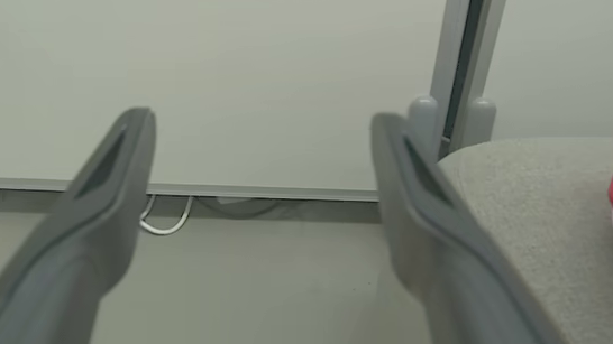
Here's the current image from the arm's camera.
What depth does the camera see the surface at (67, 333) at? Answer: The camera is 73 mm from the surface at (67, 333).
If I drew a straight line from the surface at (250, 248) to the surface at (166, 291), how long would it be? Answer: 145 mm or so.
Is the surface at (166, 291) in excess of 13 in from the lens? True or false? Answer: True
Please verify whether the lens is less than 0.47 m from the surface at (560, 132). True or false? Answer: False
